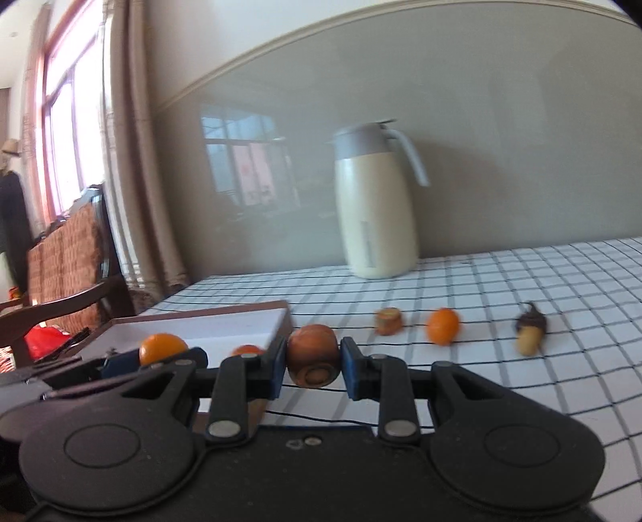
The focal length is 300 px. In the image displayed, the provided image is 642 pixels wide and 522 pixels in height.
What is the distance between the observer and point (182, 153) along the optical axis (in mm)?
737

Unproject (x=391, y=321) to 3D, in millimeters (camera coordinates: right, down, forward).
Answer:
(85, 55, 322)

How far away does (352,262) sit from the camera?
1.739 feet

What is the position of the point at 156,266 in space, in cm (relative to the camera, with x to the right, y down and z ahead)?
(-44.5, -1.5, 76.1)

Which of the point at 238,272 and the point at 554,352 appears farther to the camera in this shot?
the point at 238,272

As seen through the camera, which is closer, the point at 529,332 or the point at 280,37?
the point at 529,332

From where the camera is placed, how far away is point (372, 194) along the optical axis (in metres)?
0.466

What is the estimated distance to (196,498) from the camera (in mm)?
36

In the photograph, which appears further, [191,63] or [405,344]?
[191,63]

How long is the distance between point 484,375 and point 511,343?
0.191ft

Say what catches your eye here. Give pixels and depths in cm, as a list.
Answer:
- cream thermos jug [377, 209]: 47.0 cm
- dark fruit [530, 333]: 21.3 cm
- box [208, 331]: 39.8 cm
- carrot chunk [313, 355]: 12.4 cm
- wooden chair [68, 273]: 92.9 cm

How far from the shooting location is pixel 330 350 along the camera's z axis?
0.411ft

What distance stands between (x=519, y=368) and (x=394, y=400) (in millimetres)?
219

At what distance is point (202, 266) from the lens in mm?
820

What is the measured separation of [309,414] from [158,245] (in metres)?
0.700

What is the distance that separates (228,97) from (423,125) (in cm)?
47.3

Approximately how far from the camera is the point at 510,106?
41.6 cm

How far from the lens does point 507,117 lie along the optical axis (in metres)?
0.427
